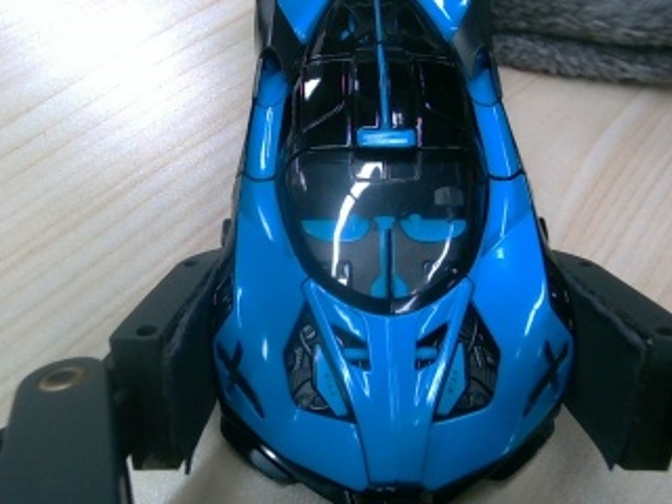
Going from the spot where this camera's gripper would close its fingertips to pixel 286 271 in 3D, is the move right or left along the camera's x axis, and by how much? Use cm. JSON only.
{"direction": "left", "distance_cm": 1.9}

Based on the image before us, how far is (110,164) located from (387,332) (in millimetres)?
103

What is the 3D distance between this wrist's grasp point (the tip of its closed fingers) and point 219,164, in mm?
58

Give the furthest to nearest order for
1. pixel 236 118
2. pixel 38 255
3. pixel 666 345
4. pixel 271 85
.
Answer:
pixel 236 118 → pixel 38 255 → pixel 271 85 → pixel 666 345

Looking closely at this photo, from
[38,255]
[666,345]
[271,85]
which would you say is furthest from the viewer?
[38,255]

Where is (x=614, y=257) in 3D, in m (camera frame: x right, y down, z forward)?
(0.072, 0.001, 0.118)

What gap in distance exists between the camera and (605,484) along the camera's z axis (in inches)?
3.56

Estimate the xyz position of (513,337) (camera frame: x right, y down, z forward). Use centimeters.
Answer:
(2.9, 1.4, 7.3)

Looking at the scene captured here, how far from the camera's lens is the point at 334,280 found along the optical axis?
7.7cm

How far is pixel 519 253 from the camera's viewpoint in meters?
0.079

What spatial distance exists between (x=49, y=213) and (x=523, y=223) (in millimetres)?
120

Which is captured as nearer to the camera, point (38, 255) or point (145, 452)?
point (145, 452)

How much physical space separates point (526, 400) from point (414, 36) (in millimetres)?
73

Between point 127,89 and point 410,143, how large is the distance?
111 millimetres

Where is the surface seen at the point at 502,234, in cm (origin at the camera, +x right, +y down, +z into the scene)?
(3.0, -0.3, 8.1)

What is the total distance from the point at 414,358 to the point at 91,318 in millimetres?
81

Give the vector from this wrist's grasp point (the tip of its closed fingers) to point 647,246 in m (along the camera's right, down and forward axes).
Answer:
(0.072, -0.008, 0.006)

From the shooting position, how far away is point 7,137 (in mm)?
137

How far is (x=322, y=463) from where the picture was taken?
0.226 feet

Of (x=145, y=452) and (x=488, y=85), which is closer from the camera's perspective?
(x=145, y=452)

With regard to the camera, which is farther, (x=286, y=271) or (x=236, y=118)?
(x=236, y=118)

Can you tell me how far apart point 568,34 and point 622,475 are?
0.434 feet

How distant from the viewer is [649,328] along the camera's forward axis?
65 millimetres

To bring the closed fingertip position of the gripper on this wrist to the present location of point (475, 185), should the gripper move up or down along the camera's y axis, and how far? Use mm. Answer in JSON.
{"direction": "up", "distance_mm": 19}

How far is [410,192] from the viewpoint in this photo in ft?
0.265

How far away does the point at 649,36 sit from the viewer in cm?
14.2

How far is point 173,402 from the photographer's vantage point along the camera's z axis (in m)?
0.065
